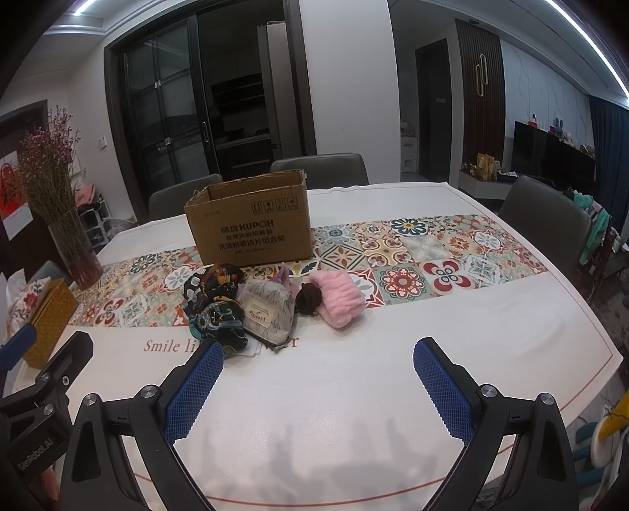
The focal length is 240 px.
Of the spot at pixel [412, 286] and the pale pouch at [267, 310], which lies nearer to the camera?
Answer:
pale pouch at [267, 310]
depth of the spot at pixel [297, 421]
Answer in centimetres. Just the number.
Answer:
23.5
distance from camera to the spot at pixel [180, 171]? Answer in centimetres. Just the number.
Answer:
156.2
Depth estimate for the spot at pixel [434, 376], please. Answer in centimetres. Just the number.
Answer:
8.5
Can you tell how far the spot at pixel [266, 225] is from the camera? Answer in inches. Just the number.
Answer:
16.9
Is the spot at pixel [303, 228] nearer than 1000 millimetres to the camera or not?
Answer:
Yep
